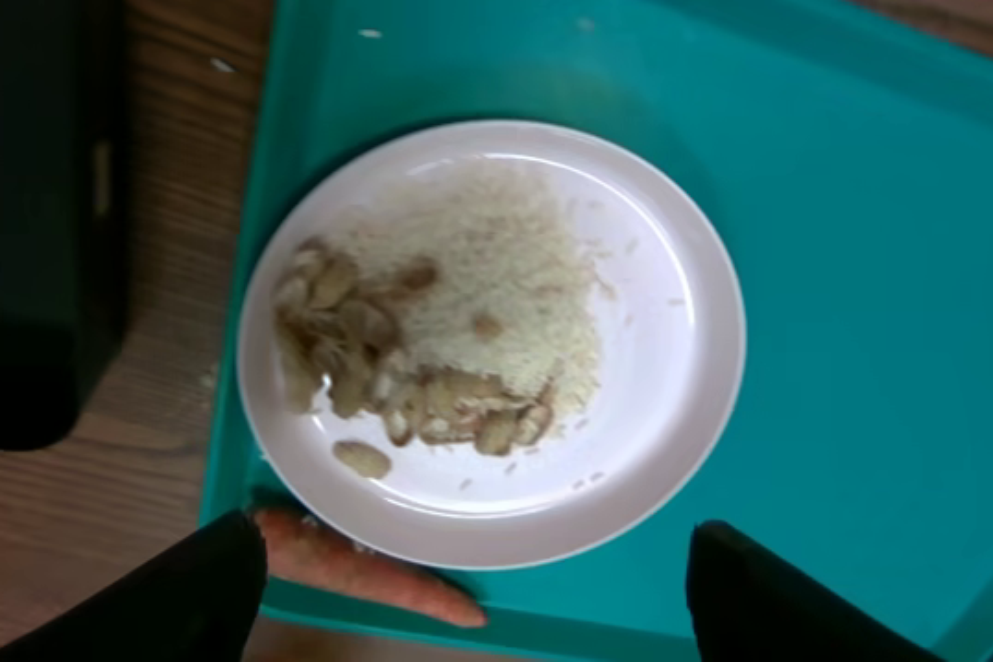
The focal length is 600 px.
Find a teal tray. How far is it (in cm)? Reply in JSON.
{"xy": [864, 148], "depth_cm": 21.6}
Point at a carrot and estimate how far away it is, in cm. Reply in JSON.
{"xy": [318, 559], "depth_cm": 25.7}
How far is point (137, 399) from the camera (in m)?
0.243
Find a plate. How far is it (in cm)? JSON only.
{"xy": [466, 511], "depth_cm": 26.9}
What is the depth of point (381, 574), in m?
0.270
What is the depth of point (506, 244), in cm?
21.2
